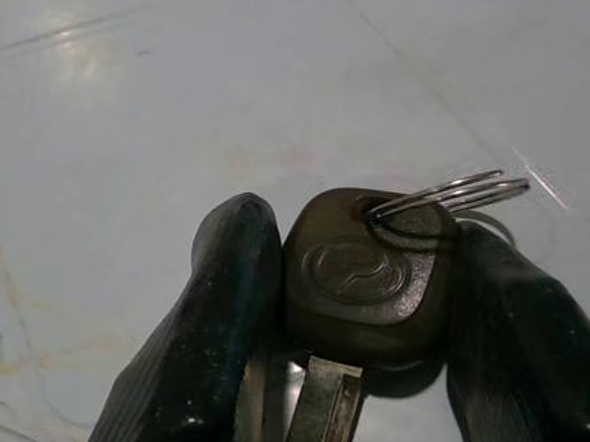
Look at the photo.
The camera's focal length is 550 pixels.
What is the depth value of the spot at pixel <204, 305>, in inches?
The spot at pixel <204, 305> sits about 3.0 in away.
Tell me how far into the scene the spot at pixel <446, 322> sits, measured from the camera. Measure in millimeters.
I'd say 94 mm.
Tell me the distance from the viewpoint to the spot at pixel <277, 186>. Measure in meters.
Close to 0.116 m.
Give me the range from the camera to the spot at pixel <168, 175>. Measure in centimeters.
It's about 12.1 cm away.
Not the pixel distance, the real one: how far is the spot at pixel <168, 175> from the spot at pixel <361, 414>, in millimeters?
Best guess: 64 mm.
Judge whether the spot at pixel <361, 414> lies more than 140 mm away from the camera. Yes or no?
no
